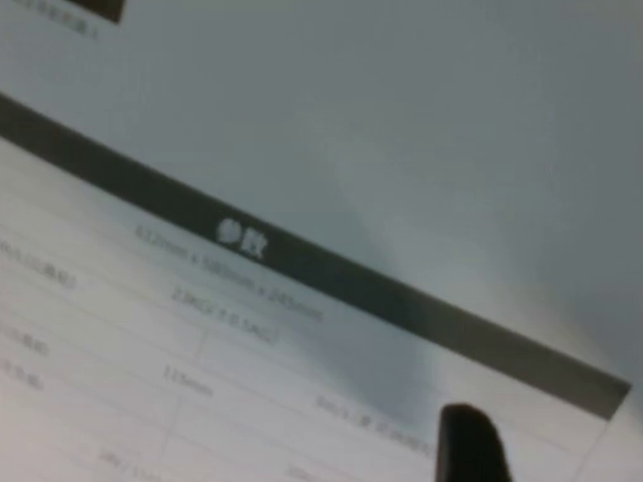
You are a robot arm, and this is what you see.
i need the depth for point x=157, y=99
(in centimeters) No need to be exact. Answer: 15 cm.
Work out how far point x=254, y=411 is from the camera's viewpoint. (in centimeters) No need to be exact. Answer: 15 cm.
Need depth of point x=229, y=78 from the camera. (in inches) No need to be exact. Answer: 5 in.
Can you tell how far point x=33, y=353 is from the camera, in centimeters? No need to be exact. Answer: 17 cm.
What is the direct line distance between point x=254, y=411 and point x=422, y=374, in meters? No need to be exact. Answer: 0.04 m.
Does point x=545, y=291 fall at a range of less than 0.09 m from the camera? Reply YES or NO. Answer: NO.
